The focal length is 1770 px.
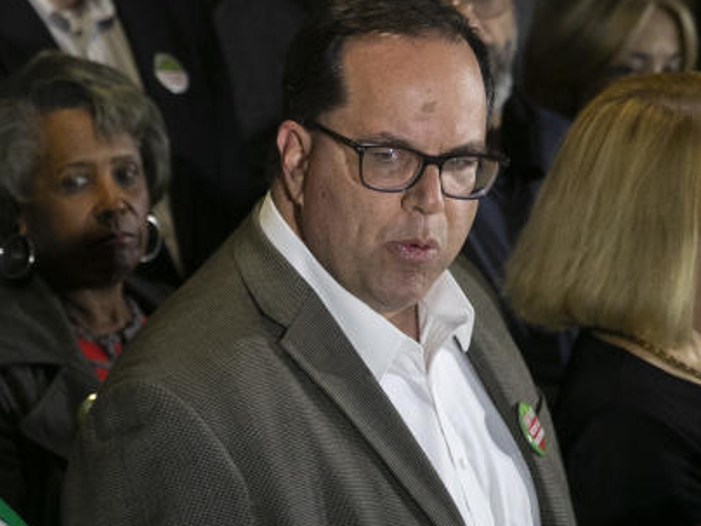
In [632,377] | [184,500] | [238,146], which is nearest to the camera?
[184,500]

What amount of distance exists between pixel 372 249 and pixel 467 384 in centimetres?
28

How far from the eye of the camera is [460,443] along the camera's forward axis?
2038mm

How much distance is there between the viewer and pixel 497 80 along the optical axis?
3311 millimetres

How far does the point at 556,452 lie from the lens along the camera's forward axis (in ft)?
7.23

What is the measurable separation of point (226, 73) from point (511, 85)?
0.57 metres

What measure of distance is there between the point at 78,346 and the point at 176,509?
0.92 metres

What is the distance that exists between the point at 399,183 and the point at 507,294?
0.67m

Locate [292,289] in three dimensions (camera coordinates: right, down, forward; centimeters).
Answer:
(-6, 3, 191)

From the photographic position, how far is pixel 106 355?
267 cm

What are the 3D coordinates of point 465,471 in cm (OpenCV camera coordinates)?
(13, 24, 200)

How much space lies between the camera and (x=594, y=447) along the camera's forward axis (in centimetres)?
236

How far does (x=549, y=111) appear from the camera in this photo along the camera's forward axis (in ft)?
11.6

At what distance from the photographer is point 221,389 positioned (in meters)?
1.80

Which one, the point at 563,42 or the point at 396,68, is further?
the point at 563,42

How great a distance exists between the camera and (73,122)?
9.04 ft

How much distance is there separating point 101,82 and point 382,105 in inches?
40.0

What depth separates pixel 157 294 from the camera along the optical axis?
2.83 m

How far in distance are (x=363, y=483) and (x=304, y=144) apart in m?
0.38

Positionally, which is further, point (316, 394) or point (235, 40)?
point (235, 40)

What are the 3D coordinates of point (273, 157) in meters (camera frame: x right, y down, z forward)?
(-0.09, -0.12, 2.07)

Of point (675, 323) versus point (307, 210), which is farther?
point (675, 323)

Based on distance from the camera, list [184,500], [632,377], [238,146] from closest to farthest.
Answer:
1. [184,500]
2. [632,377]
3. [238,146]
